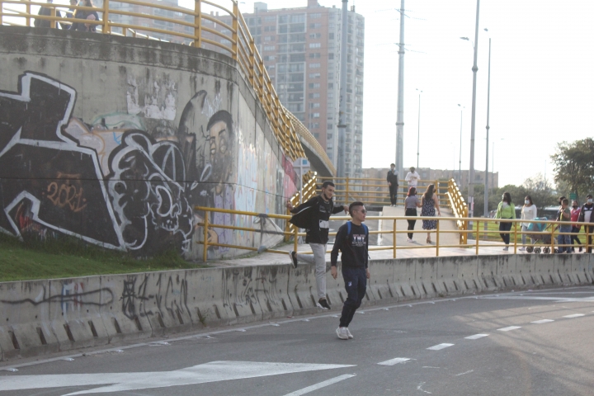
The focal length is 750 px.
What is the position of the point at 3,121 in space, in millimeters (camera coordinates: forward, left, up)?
(13289, 5169, 1345)

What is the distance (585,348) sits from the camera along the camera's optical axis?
938cm

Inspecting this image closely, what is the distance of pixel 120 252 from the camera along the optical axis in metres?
13.9

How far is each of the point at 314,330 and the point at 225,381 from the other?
377 centimetres

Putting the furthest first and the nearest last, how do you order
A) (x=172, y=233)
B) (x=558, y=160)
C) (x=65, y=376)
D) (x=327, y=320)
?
(x=558, y=160) → (x=172, y=233) → (x=327, y=320) → (x=65, y=376)

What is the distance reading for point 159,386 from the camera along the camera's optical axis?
23.1 feet

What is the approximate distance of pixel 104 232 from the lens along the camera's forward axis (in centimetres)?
1377

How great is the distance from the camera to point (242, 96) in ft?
55.6

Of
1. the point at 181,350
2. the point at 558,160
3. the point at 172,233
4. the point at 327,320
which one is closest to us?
the point at 181,350

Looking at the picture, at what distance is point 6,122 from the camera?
13.3m

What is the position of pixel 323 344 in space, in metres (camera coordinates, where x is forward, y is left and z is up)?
(9.59, -0.34, -1.86)

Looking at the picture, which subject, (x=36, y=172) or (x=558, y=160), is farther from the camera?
(x=558, y=160)

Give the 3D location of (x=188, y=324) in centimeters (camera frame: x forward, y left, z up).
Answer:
(1070, 154, -180)

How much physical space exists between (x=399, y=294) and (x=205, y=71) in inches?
235

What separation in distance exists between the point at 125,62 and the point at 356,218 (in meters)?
6.16

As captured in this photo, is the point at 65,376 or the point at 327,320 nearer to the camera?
the point at 65,376

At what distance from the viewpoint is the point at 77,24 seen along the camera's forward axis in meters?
15.8

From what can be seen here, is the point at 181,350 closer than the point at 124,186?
Yes

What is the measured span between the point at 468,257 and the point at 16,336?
1150 centimetres

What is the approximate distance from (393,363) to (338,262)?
6557 mm

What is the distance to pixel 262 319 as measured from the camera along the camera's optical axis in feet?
39.5

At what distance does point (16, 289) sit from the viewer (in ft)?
28.2

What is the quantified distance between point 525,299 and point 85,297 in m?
9.88
